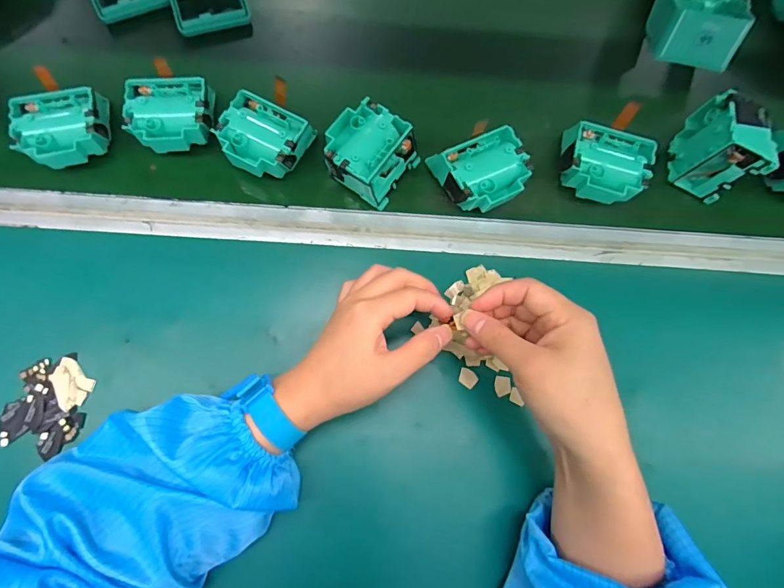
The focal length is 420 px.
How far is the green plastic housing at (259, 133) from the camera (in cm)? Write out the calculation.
Edge pixels: (219, 116), (300, 158)
Actual span ≈ 8.8 cm
Span in the image = √((300 − 219)² + (158 − 116)²) = 91 px
Depth = focal length × actual span ÷ span in the image = 420 × 8.8 ÷ 91 = 40.6 cm
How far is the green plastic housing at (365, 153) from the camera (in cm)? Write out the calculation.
Edge pixels: (342, 111), (415, 167)
Actual span ≈ 8.8 cm
Span in the image = √((415 − 342)² + (167 − 111)²) = 92 px
Depth = focal length × actual span ÷ span in the image = 420 × 8.8 ÷ 92 = 40.2 cm
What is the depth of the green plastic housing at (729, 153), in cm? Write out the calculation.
Edge pixels: (667, 178), (770, 124)
Actual span ≈ 11.0 cm
Span in the image = √((770 − 667)² + (178 − 124)²) = 116 px
Depth = focal length × actual span ÷ span in the image = 420 × 11.0 ÷ 116 = 39.8 cm
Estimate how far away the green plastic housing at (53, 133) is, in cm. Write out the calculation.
Edge pixels: (8, 128), (110, 128)
Actual span ≈ 9.8 cm
Span in the image = 110 − 8 = 102 px
Depth = focal length × actual span ÷ span in the image = 420 × 9.8 ÷ 102 = 40.4 cm
